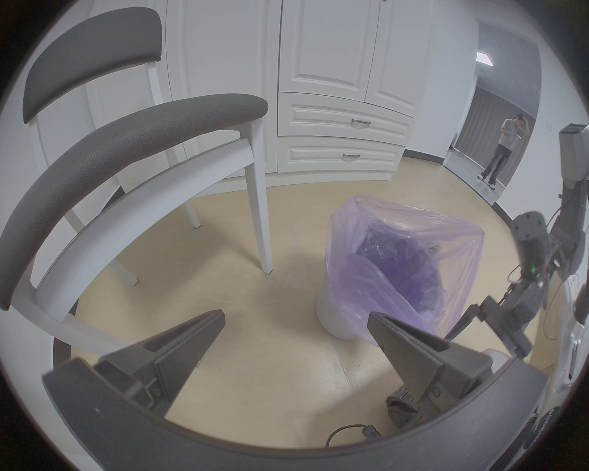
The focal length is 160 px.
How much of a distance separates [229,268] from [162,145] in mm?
447

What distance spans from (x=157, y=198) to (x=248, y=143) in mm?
141

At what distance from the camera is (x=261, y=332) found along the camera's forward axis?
0.367 m

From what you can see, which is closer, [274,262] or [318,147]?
[274,262]

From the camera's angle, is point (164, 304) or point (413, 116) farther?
point (413, 116)

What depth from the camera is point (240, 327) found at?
37.0 centimetres

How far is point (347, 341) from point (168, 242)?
71.5 centimetres

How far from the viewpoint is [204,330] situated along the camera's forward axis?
0.070 m

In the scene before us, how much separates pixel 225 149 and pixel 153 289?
1.735ft

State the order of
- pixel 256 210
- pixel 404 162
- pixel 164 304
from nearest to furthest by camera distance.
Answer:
pixel 256 210, pixel 164 304, pixel 404 162

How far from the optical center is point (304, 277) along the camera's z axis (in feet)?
1.592

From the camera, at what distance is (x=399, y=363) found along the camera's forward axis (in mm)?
55

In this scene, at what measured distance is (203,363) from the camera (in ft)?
0.967

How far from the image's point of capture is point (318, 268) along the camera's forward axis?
511 mm

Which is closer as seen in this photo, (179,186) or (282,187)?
(179,186)

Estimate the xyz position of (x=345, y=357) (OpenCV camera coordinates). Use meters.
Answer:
(0.130, 0.308, 0.331)

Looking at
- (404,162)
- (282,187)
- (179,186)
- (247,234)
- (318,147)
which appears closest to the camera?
(179,186)

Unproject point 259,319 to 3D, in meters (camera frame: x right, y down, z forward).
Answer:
(-0.091, 0.223, 0.389)

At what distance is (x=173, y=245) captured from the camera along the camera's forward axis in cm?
52.8

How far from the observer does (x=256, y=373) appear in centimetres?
29.8

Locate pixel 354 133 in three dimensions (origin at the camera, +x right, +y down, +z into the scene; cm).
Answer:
(29.6, -50.2, 66.6)

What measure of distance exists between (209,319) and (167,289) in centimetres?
50.5

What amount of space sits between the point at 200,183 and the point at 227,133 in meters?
0.553
